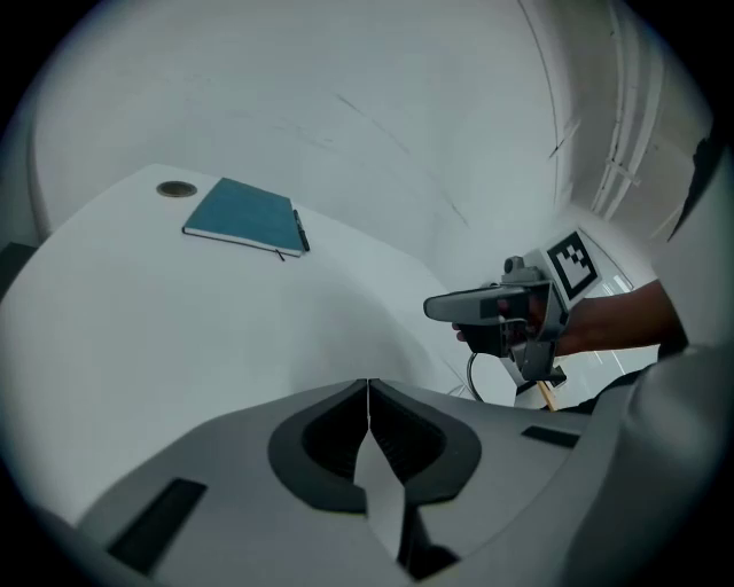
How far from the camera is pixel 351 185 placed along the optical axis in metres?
0.564

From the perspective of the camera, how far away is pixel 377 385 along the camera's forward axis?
9.9cm

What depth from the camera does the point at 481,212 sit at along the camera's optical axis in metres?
0.925

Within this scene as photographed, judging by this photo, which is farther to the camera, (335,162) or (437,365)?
(335,162)

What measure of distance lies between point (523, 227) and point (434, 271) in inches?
45.18

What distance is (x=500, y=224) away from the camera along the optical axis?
1097 mm

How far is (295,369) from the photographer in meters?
0.128

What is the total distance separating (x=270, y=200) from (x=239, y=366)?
31.4 cm

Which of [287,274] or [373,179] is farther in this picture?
[373,179]

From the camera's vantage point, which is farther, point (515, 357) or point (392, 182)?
point (392, 182)

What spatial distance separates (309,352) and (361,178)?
2.066 ft

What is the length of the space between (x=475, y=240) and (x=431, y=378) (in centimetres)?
125.9

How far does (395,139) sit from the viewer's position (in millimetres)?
485

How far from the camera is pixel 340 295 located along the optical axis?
23.2 centimetres

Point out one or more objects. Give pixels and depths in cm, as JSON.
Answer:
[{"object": "pen", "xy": [299, 229], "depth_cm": 27.2}, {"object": "notebook", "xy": [243, 216], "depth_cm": 20.7}]

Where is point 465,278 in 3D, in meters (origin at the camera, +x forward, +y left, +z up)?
(1.483, -0.917, 0.152)

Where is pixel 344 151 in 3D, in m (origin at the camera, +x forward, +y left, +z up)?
(0.471, 0.071, 0.467)

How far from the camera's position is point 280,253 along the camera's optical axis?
0.698 feet
